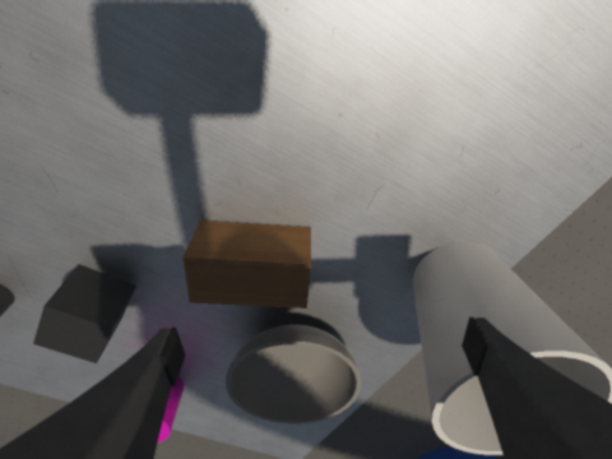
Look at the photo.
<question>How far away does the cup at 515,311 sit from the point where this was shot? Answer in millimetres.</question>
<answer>157 mm</answer>
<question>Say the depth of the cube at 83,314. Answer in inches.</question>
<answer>8.1 in</answer>
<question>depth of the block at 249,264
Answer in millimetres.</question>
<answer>181 mm</answer>
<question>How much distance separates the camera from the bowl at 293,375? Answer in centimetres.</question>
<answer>27.7 cm</answer>
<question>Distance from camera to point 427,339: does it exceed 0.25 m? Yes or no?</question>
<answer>no</answer>
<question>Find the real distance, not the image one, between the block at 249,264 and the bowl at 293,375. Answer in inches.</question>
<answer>5.3 in</answer>
